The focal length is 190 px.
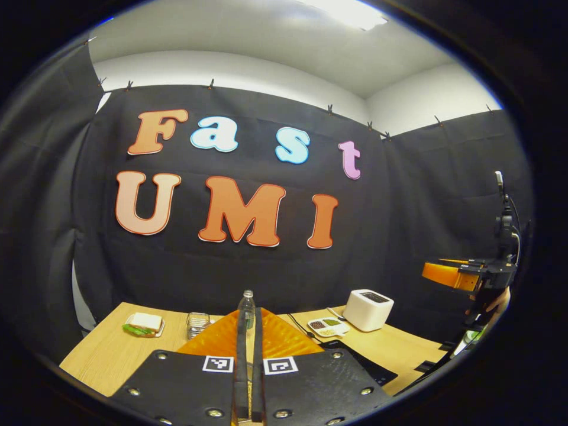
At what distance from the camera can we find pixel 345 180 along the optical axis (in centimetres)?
103.6

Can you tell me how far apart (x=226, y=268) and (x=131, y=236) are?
1.527ft

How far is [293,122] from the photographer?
0.93 meters

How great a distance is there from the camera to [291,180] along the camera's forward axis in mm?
902

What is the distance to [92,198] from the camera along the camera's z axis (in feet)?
1.75

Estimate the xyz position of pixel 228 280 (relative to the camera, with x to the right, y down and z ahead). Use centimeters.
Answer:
(-24.3, 35.1, 78.0)

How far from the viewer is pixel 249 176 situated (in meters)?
0.83

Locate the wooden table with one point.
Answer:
(107, 355)

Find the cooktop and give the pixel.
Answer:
[364, 364]

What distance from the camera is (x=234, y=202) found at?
2.612 feet

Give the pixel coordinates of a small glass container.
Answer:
(196,324)

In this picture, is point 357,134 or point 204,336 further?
point 357,134

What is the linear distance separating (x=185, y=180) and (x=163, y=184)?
100 mm

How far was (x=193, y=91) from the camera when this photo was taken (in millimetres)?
737

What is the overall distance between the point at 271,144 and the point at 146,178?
0.62 metres

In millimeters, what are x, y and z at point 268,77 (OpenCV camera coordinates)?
(-42, -1079, 1012)

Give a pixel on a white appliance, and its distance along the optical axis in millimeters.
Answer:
(369,309), 582 millimeters

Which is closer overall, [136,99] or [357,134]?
[136,99]

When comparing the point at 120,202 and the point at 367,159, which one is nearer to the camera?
the point at 120,202

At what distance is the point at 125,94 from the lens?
572 mm

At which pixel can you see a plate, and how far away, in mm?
[159,326], 407 mm

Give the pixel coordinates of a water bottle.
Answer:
(247, 302)

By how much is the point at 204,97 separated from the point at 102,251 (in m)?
1.02
